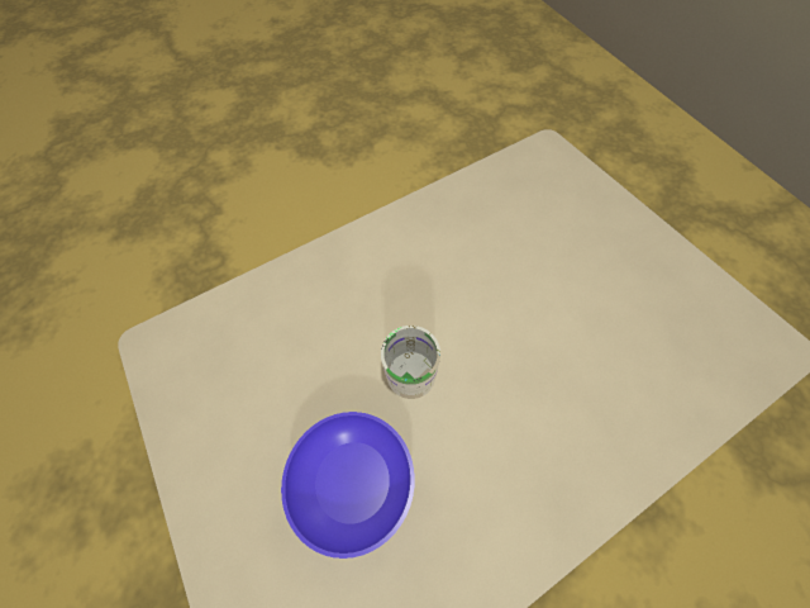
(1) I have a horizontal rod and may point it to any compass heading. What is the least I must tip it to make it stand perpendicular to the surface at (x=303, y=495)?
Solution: 51°
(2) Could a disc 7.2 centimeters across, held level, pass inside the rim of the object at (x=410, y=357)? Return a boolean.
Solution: False
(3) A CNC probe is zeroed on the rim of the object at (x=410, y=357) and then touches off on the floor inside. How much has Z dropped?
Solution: 4.3 centimeters
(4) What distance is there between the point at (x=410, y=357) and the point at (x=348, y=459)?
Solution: 8.3 centimeters
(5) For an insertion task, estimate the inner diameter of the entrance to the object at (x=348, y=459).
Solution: 7.7 centimeters
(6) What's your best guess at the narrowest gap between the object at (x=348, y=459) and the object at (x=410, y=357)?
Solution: 2.3 centimeters
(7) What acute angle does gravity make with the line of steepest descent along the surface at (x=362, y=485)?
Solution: 90°
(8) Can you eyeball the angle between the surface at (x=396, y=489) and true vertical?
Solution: 54°
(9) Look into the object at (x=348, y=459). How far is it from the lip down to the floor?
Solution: 1.9 centimeters
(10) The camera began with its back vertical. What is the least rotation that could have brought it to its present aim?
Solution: 62°
